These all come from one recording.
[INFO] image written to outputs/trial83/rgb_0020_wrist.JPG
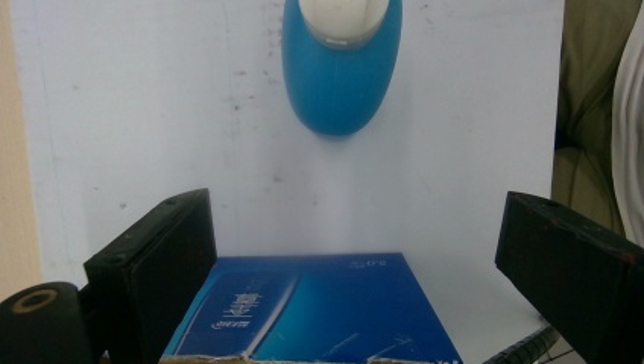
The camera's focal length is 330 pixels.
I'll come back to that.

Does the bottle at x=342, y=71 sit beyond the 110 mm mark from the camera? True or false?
true
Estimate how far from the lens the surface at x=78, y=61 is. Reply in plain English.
314 mm.
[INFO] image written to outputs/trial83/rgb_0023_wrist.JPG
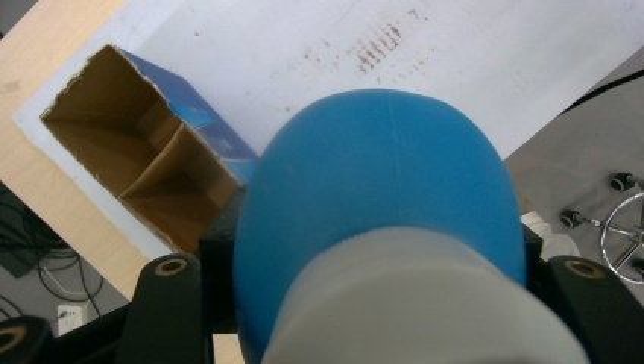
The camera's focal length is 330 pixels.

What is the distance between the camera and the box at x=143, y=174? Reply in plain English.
The box at x=143, y=174 sits about 309 mm away.
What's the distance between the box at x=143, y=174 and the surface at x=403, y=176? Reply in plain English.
About 297 mm apart.
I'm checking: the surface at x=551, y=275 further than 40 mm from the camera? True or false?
true
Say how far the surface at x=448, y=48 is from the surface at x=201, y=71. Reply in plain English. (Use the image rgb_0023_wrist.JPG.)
I'd say 348 mm.
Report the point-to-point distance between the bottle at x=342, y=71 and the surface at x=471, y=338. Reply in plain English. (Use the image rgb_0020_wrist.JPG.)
Roughly 326 mm in a straight line.
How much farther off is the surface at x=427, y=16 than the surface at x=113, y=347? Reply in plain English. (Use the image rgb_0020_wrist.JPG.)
241 mm, approximately.
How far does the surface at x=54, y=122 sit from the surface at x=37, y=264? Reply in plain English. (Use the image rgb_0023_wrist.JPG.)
Somewhere around 1346 mm.
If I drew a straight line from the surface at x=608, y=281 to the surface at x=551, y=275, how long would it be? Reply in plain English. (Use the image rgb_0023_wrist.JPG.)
I get 11 mm.
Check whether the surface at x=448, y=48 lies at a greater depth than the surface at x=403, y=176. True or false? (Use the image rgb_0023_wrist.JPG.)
true
